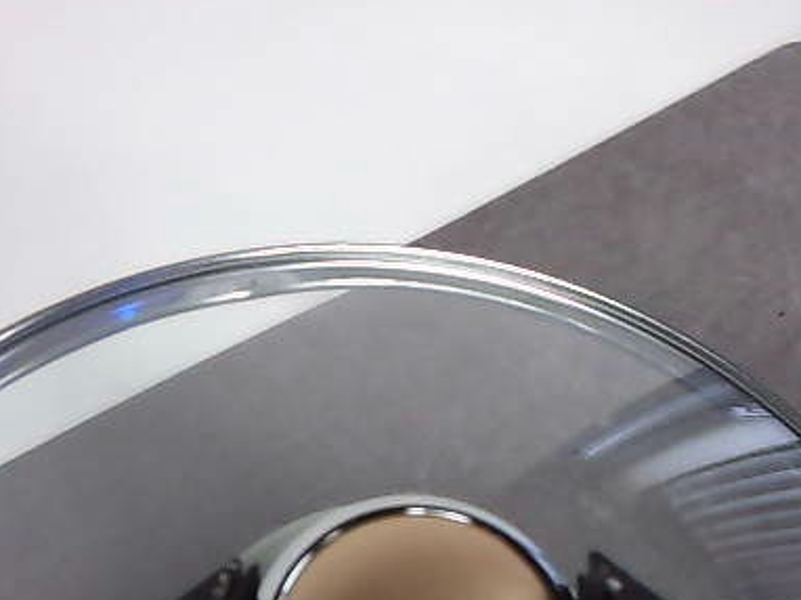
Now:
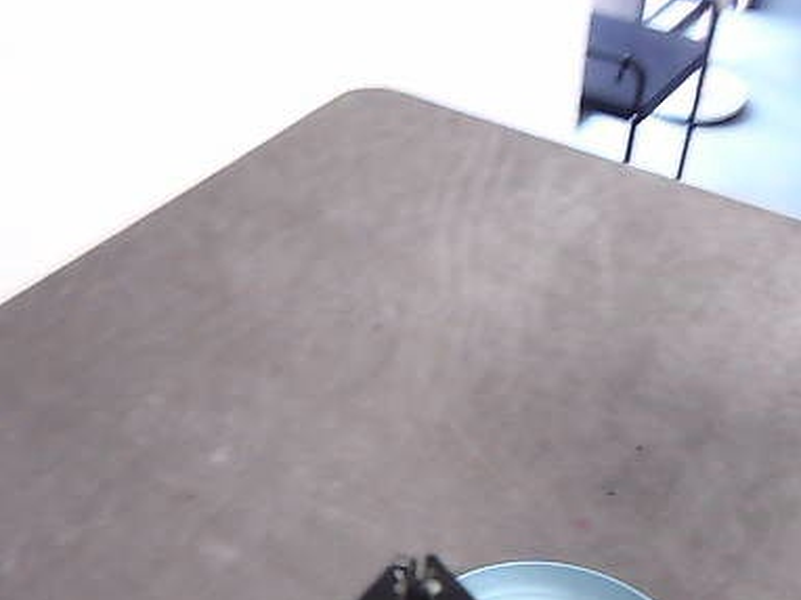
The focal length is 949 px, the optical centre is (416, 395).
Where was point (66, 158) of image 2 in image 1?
[512, 106]
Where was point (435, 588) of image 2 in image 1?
on the gripper
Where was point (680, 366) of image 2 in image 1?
out of view
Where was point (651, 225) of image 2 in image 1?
out of view
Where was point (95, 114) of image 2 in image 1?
[545, 66]
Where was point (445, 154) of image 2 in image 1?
out of view
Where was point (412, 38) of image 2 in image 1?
out of view
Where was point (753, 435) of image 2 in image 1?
out of view
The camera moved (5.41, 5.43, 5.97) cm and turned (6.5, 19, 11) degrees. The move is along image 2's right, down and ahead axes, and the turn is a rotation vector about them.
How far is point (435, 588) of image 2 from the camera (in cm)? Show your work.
Same point in image 1: it moves with the camera, so can't triangulate
Depth ~ 11.7 cm
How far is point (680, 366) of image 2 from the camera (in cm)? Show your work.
Same point in image 1: out of view, so can't triangulate
Depth ~ 77.2 cm
